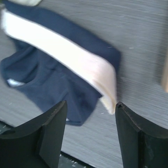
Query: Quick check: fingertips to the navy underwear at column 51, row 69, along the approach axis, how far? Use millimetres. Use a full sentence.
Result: The along-axis distance from the fingertips to the navy underwear at column 51, row 69 works out to 117 millimetres.
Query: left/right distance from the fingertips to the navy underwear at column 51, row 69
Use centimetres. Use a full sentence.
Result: To line the gripper up with the navy underwear at column 51, row 69, it needs to move 7.2 centimetres to the left.
